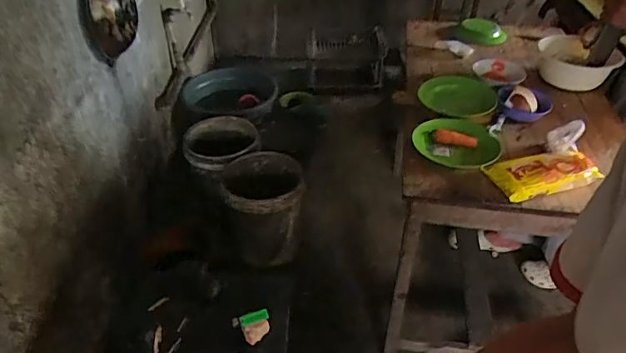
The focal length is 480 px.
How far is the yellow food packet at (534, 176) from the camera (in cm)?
107.4
